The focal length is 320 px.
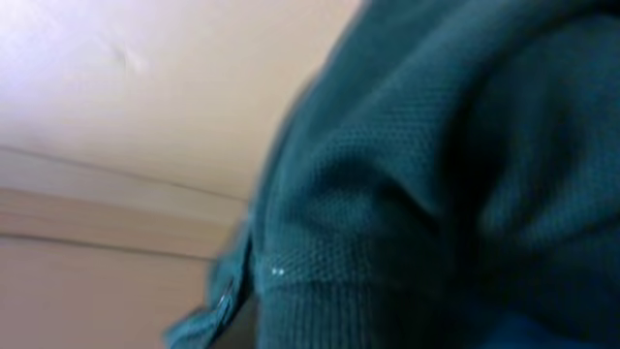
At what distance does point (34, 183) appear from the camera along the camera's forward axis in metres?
0.38

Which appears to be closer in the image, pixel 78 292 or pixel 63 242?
pixel 78 292

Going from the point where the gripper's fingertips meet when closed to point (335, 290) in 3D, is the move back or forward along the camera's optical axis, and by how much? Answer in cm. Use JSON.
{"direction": "back", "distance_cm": 2.6}

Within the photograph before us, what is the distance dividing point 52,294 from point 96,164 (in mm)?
167

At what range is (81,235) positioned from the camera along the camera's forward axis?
0.38 metres

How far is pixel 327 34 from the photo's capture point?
336 mm

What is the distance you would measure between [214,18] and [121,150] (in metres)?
0.22

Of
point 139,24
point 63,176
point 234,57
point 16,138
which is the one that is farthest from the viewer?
point 63,176

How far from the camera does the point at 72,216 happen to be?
1.276 feet

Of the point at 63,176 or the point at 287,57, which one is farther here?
the point at 63,176

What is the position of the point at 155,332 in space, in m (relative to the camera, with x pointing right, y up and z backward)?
(-0.176, -0.178, -0.353)

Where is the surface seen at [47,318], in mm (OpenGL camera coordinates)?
(-265, -144, -314)

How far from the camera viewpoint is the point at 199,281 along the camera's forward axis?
417mm

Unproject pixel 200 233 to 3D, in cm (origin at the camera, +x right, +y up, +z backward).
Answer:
(-16.3, -8.5, -46.3)

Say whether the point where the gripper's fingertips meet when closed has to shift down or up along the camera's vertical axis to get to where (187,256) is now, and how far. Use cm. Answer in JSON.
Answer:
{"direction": "down", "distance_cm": 7.8}

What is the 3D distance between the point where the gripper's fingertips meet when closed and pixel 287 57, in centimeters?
30.3

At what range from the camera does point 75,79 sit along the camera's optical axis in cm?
32.6

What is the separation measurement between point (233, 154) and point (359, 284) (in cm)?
40.0

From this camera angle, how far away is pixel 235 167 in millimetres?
466

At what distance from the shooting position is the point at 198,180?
47.4 cm

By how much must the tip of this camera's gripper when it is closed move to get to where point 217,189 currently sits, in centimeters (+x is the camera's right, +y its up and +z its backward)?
(-14.6, 1.1, -40.2)

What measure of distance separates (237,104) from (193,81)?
57mm

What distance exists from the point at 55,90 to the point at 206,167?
19.1 centimetres

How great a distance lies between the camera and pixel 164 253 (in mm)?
419

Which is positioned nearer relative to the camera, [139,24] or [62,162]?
[139,24]

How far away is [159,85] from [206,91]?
0.166ft

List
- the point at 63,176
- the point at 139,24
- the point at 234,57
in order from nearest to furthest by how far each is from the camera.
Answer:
1. the point at 139,24
2. the point at 234,57
3. the point at 63,176
